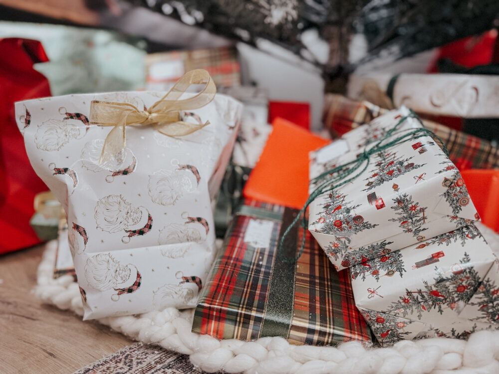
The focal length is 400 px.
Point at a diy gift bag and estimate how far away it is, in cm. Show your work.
Location: (135, 188)
Endpoints: (129, 92), (143, 311)
Size in the image = sqrt((143 - 129)^2 + (311 - 92)^2) = 219 px
Physical size ≈ 28.0 cm
Depth = focal length * physical size / size in the image = 400 * 28.0 / 219 = 51.1 cm
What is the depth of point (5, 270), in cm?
65.5
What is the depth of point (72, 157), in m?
0.495
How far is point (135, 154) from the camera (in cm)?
51.4
